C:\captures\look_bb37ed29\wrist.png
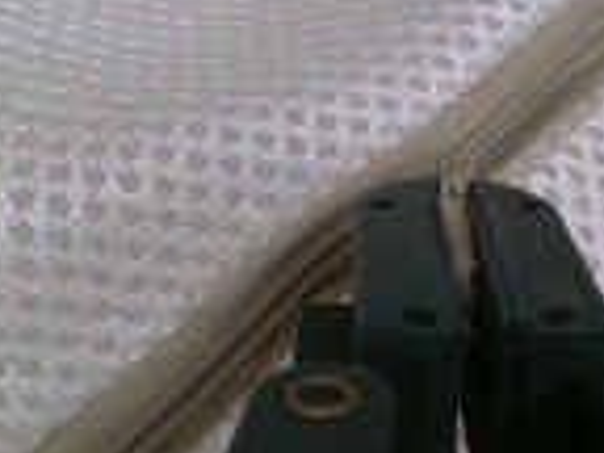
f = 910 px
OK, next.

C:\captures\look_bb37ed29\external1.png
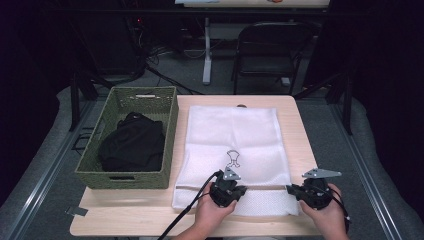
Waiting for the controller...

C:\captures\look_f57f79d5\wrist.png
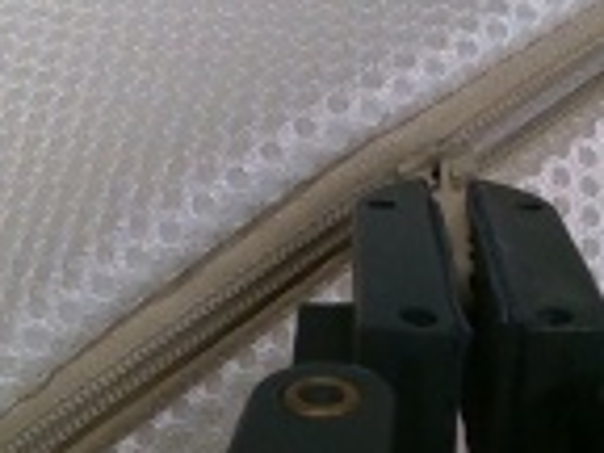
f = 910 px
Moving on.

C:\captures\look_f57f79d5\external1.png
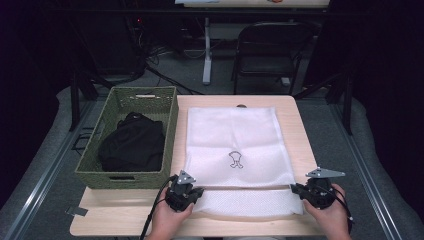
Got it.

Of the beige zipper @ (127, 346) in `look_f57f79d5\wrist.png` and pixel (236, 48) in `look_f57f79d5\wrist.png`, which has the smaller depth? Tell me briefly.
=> Going with the beige zipper @ (127, 346) in `look_f57f79d5\wrist.png`.
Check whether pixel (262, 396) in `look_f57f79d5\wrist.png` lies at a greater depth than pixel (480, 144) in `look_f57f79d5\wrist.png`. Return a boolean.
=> False
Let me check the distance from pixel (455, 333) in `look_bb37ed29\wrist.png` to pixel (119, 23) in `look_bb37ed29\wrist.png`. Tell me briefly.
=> About 7.9 cm, straight-line.
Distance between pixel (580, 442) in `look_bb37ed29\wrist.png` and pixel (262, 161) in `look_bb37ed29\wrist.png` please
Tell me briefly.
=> ~5.2 cm
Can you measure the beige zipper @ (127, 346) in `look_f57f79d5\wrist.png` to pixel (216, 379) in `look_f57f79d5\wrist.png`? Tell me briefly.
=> Close to 1.2 cm.
